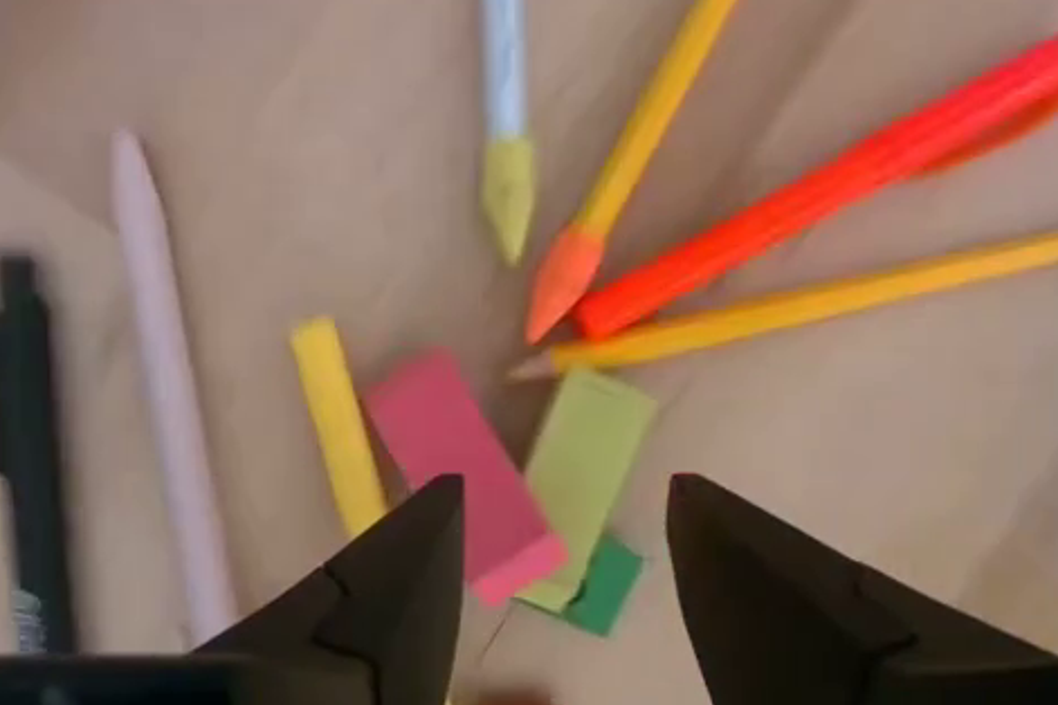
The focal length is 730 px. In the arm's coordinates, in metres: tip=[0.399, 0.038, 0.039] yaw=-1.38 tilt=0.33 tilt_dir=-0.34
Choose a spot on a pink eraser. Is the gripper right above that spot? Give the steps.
Pink eraser: at (427, 418)
Spot straight below the gripper: (523, 448)
Gap right in the picture ~ -0.020 m
Gap up in the picture ~ 0.007 m
Picture right, in the arm's axes = (cos(yaw), sin(yaw)) = (cos(-1.38), sin(-1.38)) = (0.190, -0.982)
Picture up, in the arm's axes = (-sin(yaw), cos(yaw)) = (0.982, 0.190)
Move = gap right * picture right + gap up * picture up = -0.020 * (0.190, -0.982) + 0.007 * (0.982, 0.190) = (0.003, 0.021) m
New position = tip + move = (0.399, 0.038) + (0.003, 0.021) = (0.402, 0.059) m
Distance to move = sqrt(0.003**2 + 0.021**2) = 0.021 m
Lined up (within 0.02 m)? 0.021 >= 0.02, so no
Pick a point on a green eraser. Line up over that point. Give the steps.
Green eraser: at (616, 564)
Spot straight below the gripper: (523, 448)
Gap right in the picture ~ 0.021 m
Gap up in the picture ~ -0.027 m
Picture right, in the arm's axes = (cos(yaw), sin(yaw)) = (cos(-1.38), sin(-1.38)) = (0.190, -0.982)
Picture up, in the arm's axes = (-sin(yaw), cos(yaw)) = (0.982, 0.190)
Move = gap right * picture right + gap up * picture up = 0.021 * (0.190, -0.982) + (-0.027) * (0.982, 0.190) = (-0.023, -0.026) m
New position = tip + move = (0.399, 0.038) + (-0.023, -0.026) = (0.376, 0.012) m
Distance to move = sqrt((-0.023)**2 + (-0.026)**2) = 0.035 m
Lined up to begin with (within 0.02 m)? 0.035 >= 0.02, so no
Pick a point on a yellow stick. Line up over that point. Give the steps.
Yellow stick: at (317, 349)
Spot straight below the gripper: (523, 448)
Gap right in the picture ~ -0.041 m
Gap up in the picture ~ 0.021 m
Picture right, in the arm's axes = (cos(yaw), sin(yaw)) = (cos(-1.38), sin(-1.38)) = (0.190, -0.982)
Picture up, in the arm's axes = (-sin(yaw), cos(yaw)) = (0.982, 0.190)
Move = gap right * picture right + gap up * picture up = -0.041 * (0.190, -0.982) + 0.021 * (0.982, 0.190) = (0.013, 0.044) m
New position = tip + move = (0.399, 0.038) + (0.013, 0.044) = (0.412, 0.082) m
Distance to move = sqrt(0.013**2 + 0.044**2) = 0.046 m
Lined up to begin with (within 0.02 m)? 0.046 >= 0.02, so no
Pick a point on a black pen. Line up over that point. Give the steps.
Black pen: at (12, 335)
Spot straight below the gripper: (523, 448)
Gap right in the picture ~ -0.095 m
Gap up in the picture ~ 0.023 m
Picture right, in the arm's axes = (cos(yaw), sin(yaw)) = (cos(-1.38), sin(-1.38)) = (0.190, -0.982)
Picture up, in the arm's axes = (-sin(yaw), cos(yaw)) = (0.982, 0.190)
Move = gap right * picture right + gap up * picture up = -0.095 * (0.190, -0.982) + 0.023 * (0.982, 0.190) = (0.005, 0.098) m
New position = tip + move = (0.399, 0.038) + (0.005, 0.098) = (0.404, 0.136) m
Distance to move = sqrt(0.005**2 + 0.098**2) = 0.098 m
Lined up to begin with (within 0.02 m)? 0.098 >= 0.02, so no
